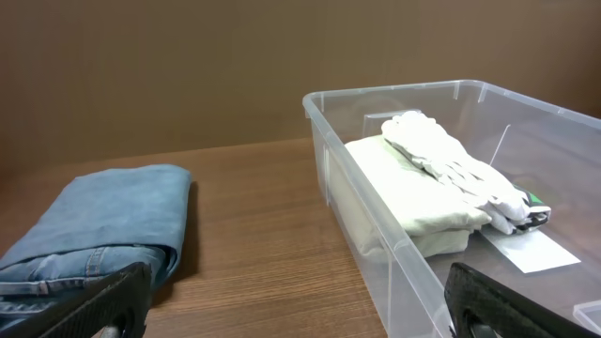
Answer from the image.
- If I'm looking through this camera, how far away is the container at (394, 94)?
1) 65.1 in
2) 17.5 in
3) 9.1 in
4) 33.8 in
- 2
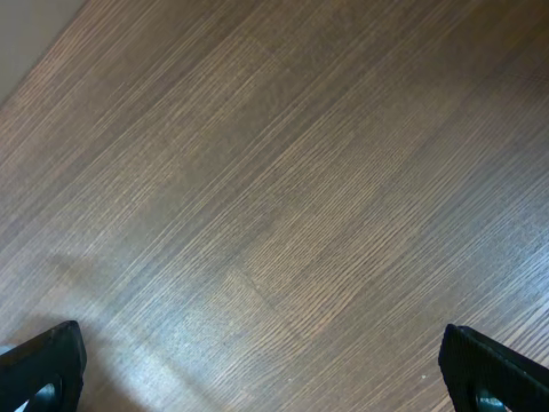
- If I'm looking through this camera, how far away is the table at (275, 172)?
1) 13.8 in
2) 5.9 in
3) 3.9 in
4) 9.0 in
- 1
